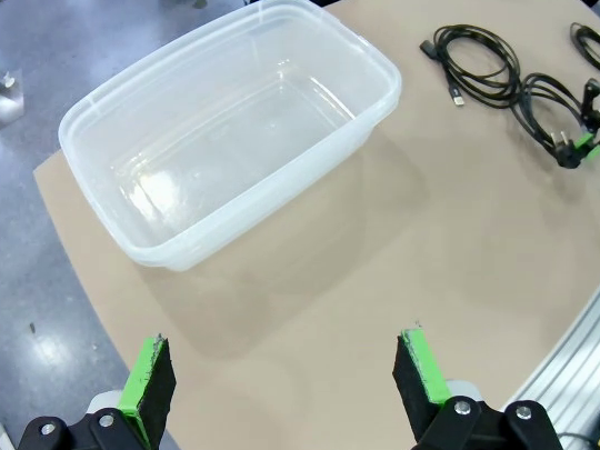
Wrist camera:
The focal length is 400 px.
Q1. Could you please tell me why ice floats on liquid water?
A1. Ice floats because water expands as it freezes, making ice less dense than liquid water.

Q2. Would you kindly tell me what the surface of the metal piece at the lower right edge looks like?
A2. It is silvery with long, straight parallel grooves.

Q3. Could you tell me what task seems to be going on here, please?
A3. The open gripper seems to be poised over the table, perhaps to handle something there, but it isn't holding anything yet.

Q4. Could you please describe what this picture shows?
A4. A clear plastic tub sits on a tan tabletop near some coiled black cables, with two black and green gripper jaws at the bottom of the view.

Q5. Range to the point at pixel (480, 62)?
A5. 579 mm

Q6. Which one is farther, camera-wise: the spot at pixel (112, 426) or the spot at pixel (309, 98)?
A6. the spot at pixel (309, 98)

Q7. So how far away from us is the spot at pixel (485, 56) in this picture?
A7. 586 mm

